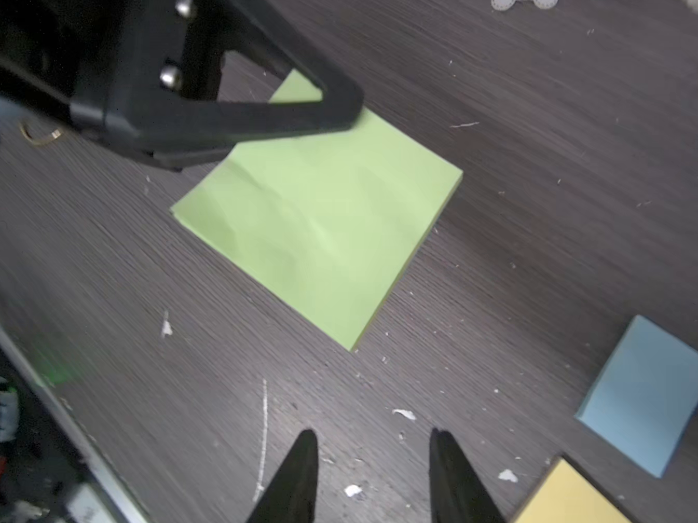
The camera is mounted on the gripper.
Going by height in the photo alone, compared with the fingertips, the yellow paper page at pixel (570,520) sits lower.
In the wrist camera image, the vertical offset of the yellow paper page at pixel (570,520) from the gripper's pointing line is 14.4 cm down.
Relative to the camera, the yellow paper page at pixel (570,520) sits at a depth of 21.1 cm.
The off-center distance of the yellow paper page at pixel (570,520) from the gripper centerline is 11.4 cm to the right.
